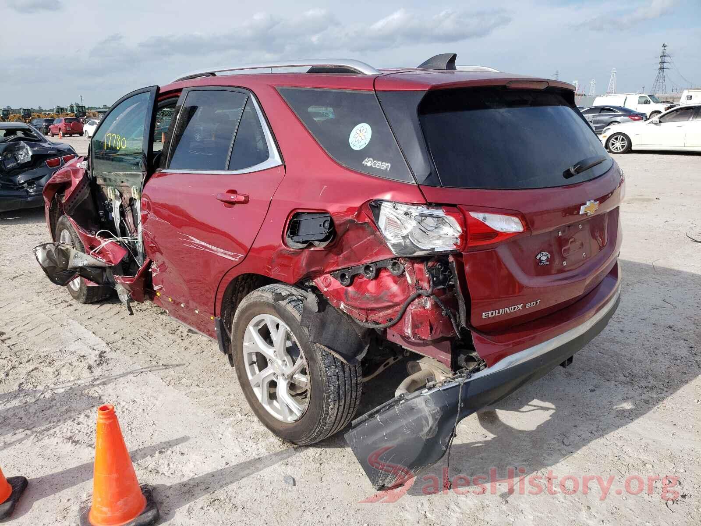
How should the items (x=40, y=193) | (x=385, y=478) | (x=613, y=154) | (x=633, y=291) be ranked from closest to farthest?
1. (x=385, y=478)
2. (x=633, y=291)
3. (x=40, y=193)
4. (x=613, y=154)

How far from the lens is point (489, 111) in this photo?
8.51ft

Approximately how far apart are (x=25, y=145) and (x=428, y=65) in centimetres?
861

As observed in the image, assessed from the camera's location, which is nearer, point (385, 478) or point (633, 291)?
point (385, 478)

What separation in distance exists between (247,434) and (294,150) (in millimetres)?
1637

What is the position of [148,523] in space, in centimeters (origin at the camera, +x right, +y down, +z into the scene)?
(-92, 118, 243)

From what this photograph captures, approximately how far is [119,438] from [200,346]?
180 centimetres

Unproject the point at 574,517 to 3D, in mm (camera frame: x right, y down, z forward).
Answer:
(1010, 1150, 2420)

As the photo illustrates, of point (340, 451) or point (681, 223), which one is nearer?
point (340, 451)

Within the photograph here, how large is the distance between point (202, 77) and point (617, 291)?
3.00 metres

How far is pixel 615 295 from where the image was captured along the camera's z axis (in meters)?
3.19

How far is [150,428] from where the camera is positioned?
3189mm

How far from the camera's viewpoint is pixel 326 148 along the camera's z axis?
2629 mm

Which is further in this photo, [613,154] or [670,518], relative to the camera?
[613,154]

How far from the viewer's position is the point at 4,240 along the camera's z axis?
7.93m

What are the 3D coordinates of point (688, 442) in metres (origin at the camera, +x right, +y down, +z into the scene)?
(1.84, 0.97, 2.91)

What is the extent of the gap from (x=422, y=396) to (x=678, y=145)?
16.5m

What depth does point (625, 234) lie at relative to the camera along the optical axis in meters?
7.12

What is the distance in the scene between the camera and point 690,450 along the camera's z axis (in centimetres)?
285

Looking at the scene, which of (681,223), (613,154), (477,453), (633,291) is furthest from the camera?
(613,154)

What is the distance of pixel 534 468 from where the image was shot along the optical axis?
9.01 ft

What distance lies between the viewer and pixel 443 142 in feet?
7.77

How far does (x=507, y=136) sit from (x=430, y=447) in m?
1.48
